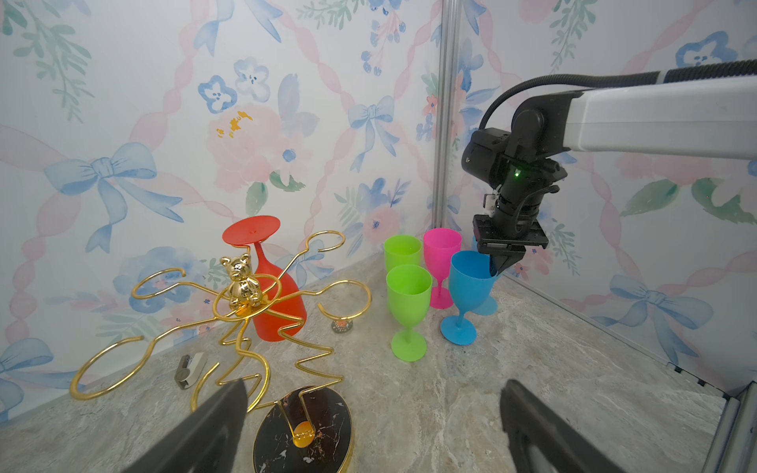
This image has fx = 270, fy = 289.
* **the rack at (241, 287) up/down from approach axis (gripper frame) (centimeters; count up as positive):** -6.7
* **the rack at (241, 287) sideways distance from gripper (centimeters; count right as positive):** -12.7
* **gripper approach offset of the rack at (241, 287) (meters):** 0.158
